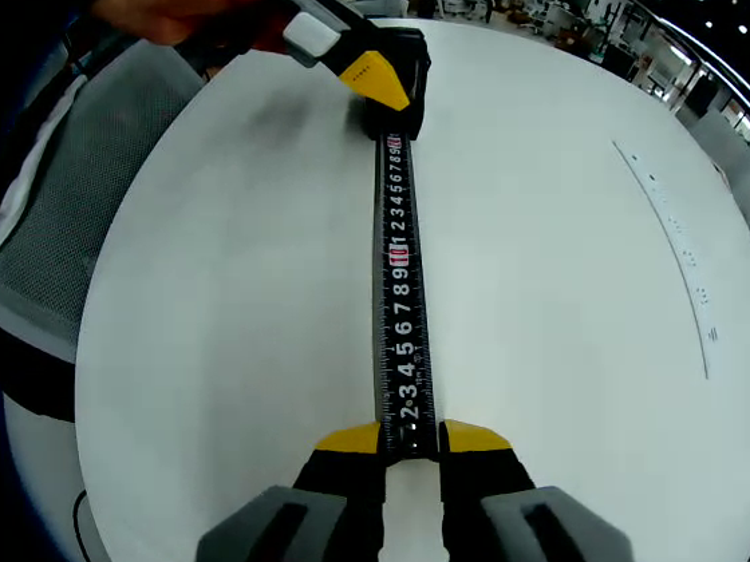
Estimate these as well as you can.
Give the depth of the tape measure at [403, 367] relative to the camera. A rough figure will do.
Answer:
Its depth is about 0.12 m.
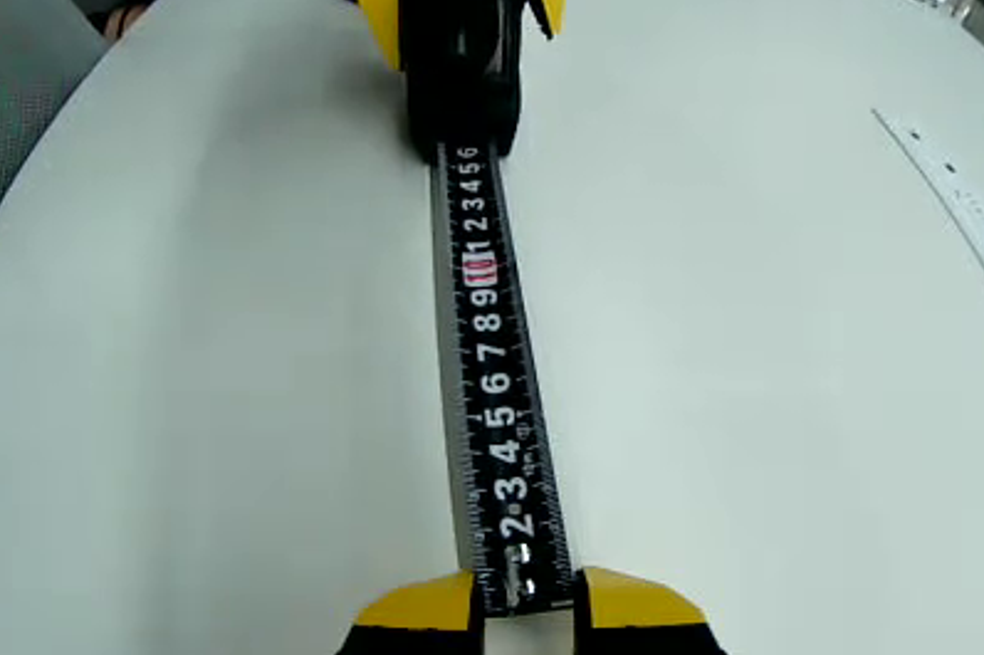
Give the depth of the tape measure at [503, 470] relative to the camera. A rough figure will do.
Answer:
Its depth is about 0.13 m.
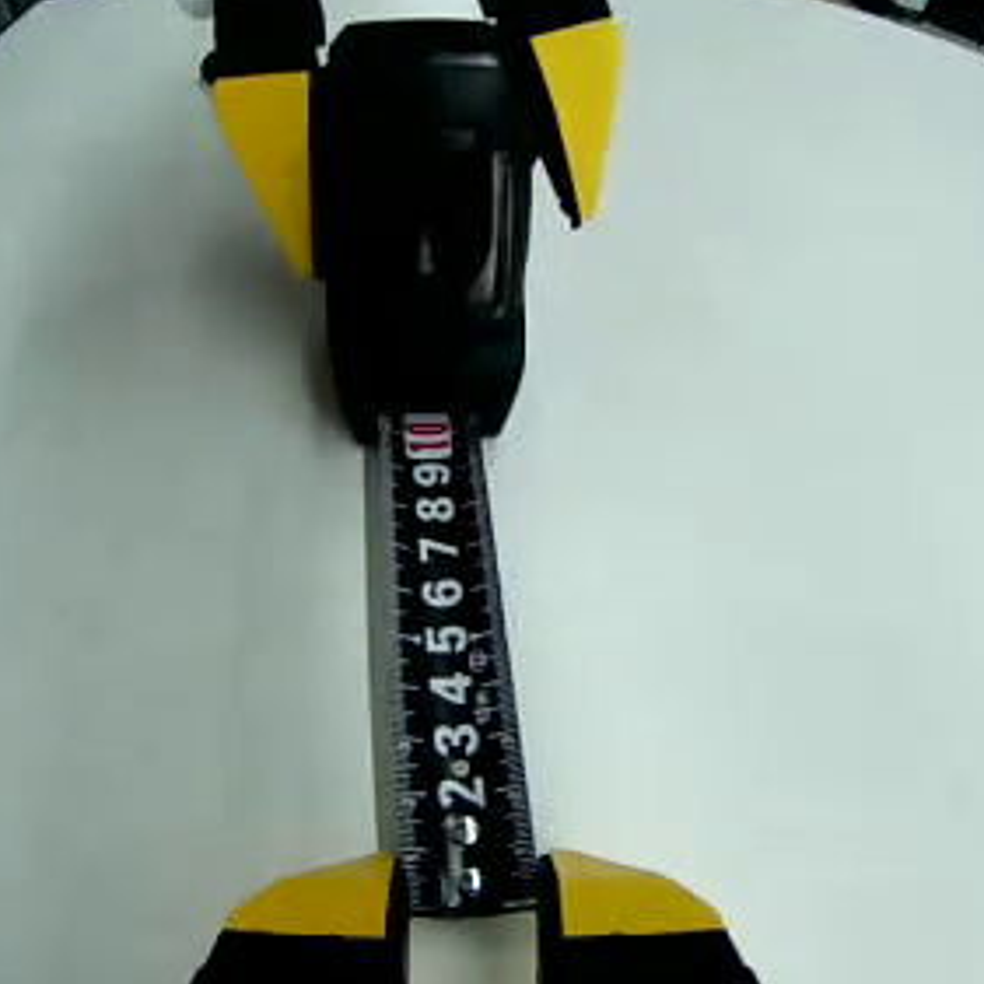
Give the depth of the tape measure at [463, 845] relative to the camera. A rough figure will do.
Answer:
Its depth is about 0.12 m.
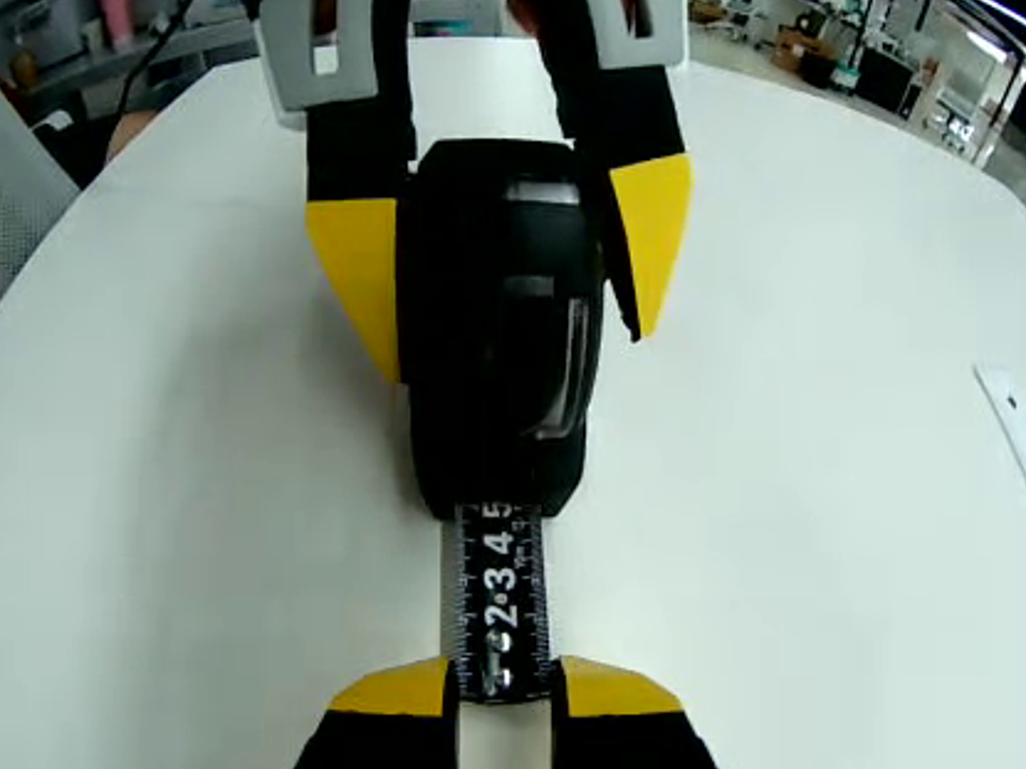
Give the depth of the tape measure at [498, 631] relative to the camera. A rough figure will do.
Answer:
Its depth is about 0.12 m.
